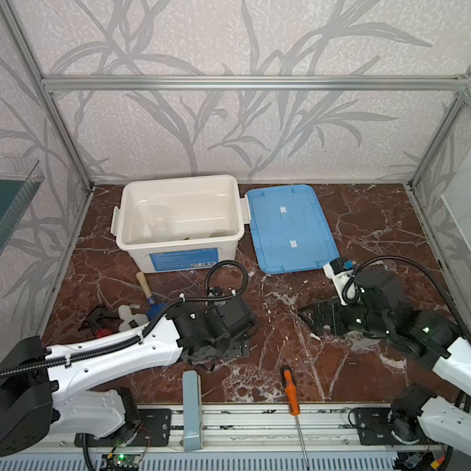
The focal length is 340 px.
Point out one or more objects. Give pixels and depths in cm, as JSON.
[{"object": "green circuit board", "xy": [109, 462], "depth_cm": 72.1}, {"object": "grey teal bar", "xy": [192, 381], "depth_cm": 76.1}, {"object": "aluminium frame profile", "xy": [53, 83], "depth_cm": 95.7}, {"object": "orange handled screwdriver", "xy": [289, 378], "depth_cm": 79.2}]
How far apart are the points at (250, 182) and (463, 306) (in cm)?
75.9
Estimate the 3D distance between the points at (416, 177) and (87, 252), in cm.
115.5
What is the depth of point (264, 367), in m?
0.838
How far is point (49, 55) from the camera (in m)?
0.918
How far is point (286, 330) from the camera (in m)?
0.895
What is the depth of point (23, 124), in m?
0.921
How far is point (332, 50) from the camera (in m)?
0.927
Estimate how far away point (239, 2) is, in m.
0.834
